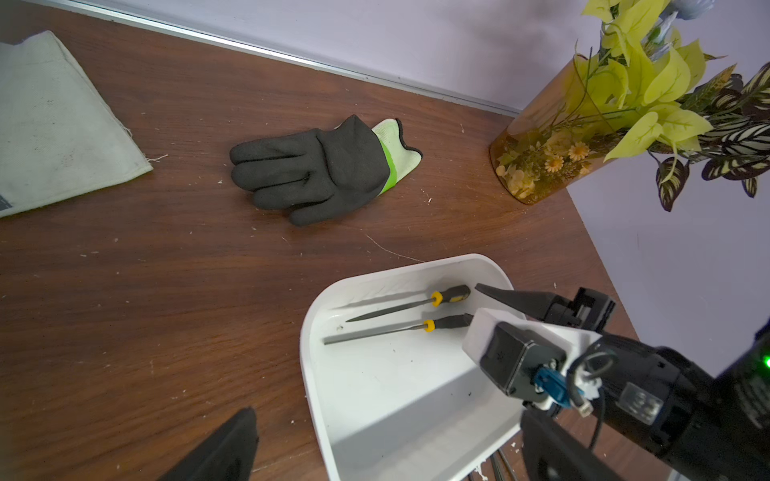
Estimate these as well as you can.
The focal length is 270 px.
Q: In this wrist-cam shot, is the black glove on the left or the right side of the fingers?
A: left
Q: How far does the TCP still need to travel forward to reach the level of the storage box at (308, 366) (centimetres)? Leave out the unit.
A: 6.9
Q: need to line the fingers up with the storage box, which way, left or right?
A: left
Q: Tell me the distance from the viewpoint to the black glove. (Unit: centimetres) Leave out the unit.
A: 29.4
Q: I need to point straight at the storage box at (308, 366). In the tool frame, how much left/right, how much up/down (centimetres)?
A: left 5.2; down 5.2
